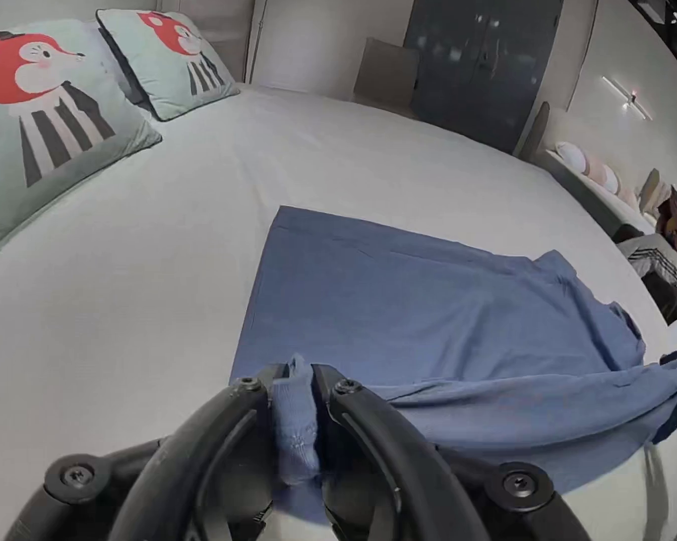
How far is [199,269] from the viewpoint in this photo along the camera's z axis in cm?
27.1

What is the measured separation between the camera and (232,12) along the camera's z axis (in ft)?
4.778

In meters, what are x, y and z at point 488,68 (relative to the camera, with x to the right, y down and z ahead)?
(1.486, -1.844, 2.019)

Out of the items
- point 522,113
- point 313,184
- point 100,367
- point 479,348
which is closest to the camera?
point 100,367

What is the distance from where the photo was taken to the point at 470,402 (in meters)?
0.221

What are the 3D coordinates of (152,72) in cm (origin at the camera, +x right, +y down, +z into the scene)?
(-45.6, -49.6, 49.6)

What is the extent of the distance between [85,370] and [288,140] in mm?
560

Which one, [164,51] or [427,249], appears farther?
[164,51]

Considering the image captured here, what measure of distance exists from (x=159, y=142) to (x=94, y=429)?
1.752ft

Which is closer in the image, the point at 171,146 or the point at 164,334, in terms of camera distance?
the point at 164,334

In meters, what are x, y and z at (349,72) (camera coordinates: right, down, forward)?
(0.141, -1.737, 2.125)

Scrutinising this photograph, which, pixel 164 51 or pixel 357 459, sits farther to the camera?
pixel 164 51

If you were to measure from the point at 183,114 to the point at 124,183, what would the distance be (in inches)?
15.28

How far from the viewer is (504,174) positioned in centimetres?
81.0

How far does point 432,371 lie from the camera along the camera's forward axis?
25.0cm

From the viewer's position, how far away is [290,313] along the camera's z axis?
26.1cm

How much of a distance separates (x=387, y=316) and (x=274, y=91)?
40.32 inches

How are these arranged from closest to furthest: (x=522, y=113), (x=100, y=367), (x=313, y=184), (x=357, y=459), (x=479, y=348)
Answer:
(x=357, y=459), (x=100, y=367), (x=479, y=348), (x=313, y=184), (x=522, y=113)

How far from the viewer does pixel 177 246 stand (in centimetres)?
28.4

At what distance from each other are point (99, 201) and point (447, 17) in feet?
9.446

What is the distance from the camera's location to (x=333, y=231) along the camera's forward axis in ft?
1.190

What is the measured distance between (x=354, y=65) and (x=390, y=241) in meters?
2.447

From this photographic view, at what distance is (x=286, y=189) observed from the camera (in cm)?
41.7
